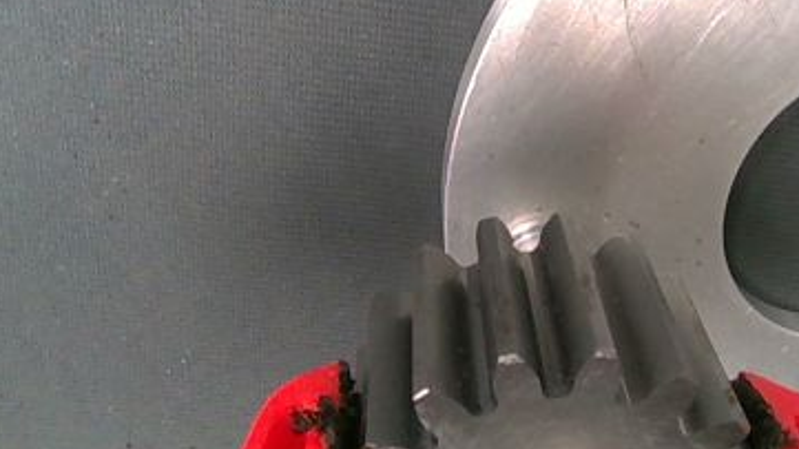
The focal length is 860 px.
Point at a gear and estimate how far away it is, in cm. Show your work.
Location: (556, 434)
Endpoints: (366, 424), (745, 436)
Size in the image = sqrt((745 - 366)^2 + (436 - 424)^2) = 379 px
Real size: about 3.6 cm
Depth = focal length * real size / size in the image = 860 * 3.6 / 379 = 8.2 cm
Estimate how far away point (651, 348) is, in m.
0.082
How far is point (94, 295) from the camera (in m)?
0.139
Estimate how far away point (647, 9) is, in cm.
12.1
